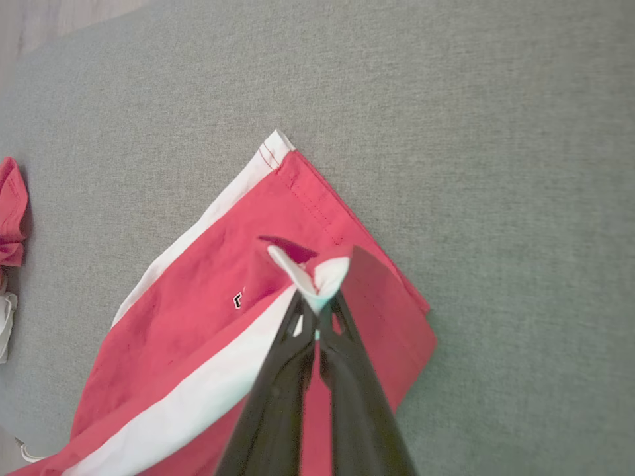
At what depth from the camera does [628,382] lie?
0.166 meters

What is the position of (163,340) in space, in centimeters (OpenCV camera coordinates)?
(-11.8, 7.9, 24.8)

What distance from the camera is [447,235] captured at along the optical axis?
19.7 cm

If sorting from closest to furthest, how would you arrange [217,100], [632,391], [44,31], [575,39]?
[632,391], [575,39], [217,100], [44,31]

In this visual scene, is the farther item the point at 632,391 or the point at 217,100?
the point at 217,100

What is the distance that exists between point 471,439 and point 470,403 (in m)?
0.021

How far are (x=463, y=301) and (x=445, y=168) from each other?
0.079 metres

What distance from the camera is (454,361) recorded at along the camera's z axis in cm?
19.3

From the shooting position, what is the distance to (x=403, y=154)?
0.689 ft

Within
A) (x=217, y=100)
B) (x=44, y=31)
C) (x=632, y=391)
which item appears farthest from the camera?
(x=44, y=31)

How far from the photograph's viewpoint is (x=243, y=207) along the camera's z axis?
0.237m

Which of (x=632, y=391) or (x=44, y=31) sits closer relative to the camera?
(x=632, y=391)

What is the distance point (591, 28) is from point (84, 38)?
467 millimetres

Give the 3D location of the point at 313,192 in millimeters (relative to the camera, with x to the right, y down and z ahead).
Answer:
(-3, -31, 221)

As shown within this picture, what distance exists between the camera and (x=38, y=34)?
101.9cm

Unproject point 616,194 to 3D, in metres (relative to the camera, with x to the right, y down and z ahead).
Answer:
(0.158, -0.023, 0.172)

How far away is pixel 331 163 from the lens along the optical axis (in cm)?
22.6

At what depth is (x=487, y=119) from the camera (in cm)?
19.6

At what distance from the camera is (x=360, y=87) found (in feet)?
0.738

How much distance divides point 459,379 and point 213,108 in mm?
264

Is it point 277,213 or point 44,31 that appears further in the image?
point 44,31

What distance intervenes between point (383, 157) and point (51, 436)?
43.7 centimetres

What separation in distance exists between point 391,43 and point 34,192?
0.391m
